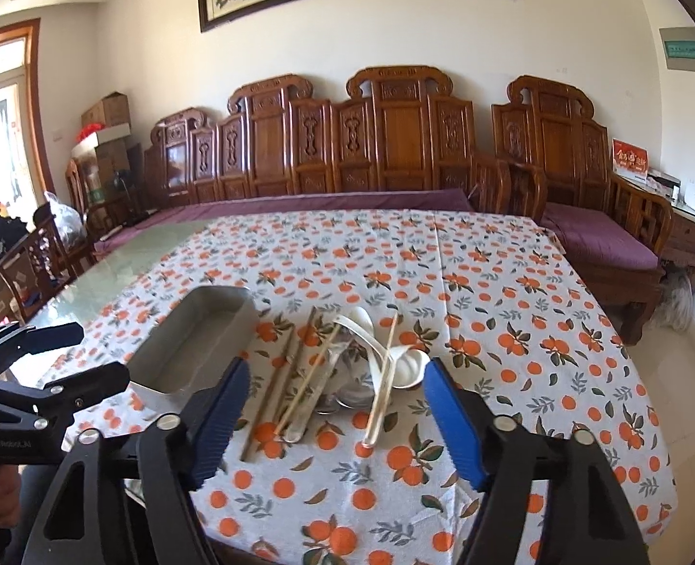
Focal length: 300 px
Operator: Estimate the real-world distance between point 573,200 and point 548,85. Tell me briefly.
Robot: It's about 60.5 cm.
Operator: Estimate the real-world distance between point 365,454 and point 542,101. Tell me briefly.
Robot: It's about 163.0 cm.
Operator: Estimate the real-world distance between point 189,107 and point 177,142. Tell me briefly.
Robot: It's about 25.4 cm.
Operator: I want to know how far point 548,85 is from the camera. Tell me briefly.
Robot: Around 98.2 cm.
